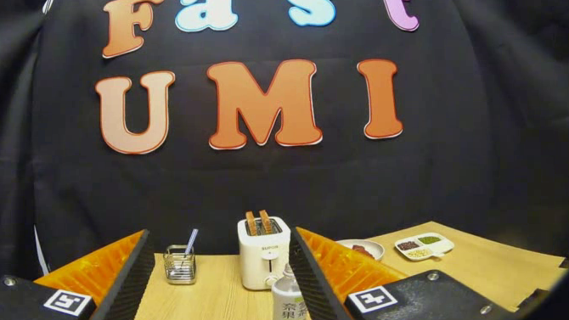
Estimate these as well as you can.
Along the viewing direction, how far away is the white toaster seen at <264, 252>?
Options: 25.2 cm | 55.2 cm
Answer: 55.2 cm
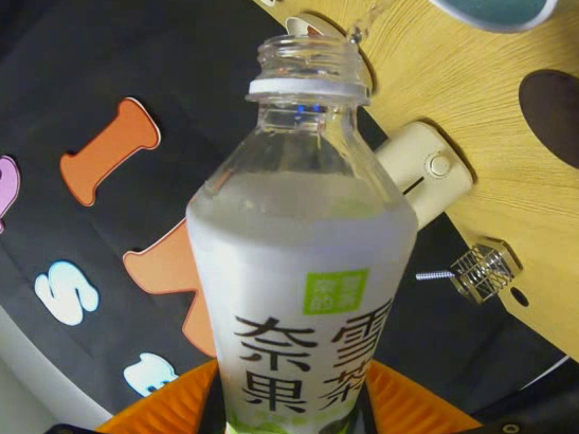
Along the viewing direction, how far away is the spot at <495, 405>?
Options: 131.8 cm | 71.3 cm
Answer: 71.3 cm
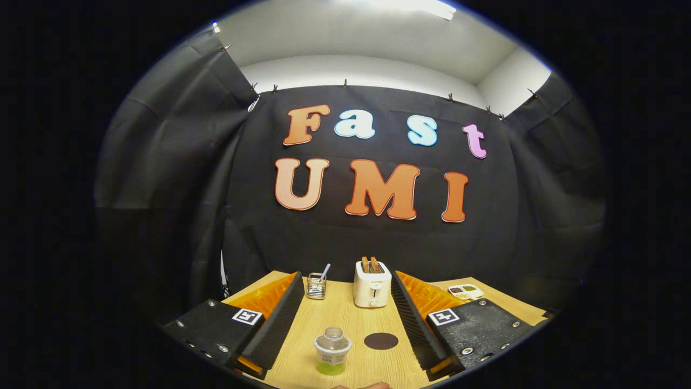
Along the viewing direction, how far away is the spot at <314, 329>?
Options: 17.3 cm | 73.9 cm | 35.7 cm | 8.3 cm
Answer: 35.7 cm
